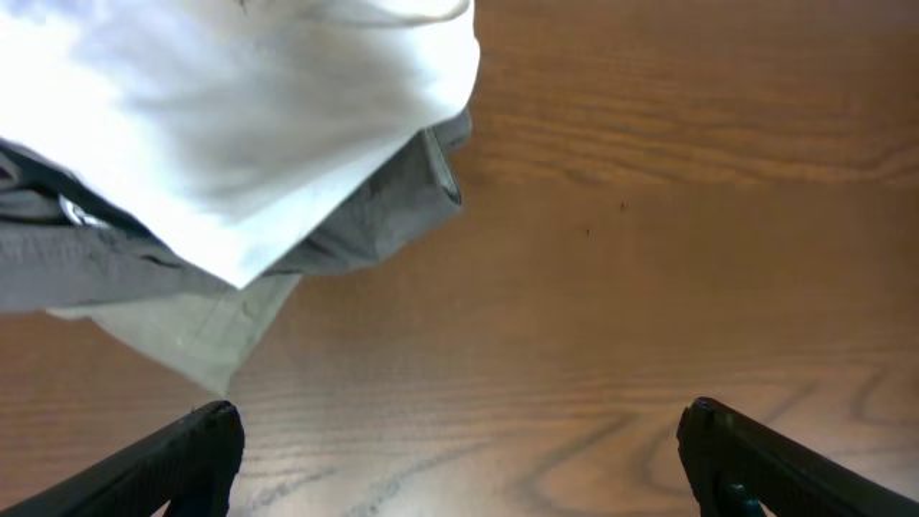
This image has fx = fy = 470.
What move in the plane at right angles to the fingers makes the tool tip face the white garment at pixel [221, 109] head-on?
[A] left by 4 inches / down by 2 inches
[B] right by 4 inches / down by 2 inches
[C] left by 4 inches / up by 2 inches
[D] right by 4 inches / up by 2 inches

[C]

I need the approach-axis distance from the fingertips to the white garment at pixel [221, 109].
[A] 9 inches
[B] 5 inches

[B]

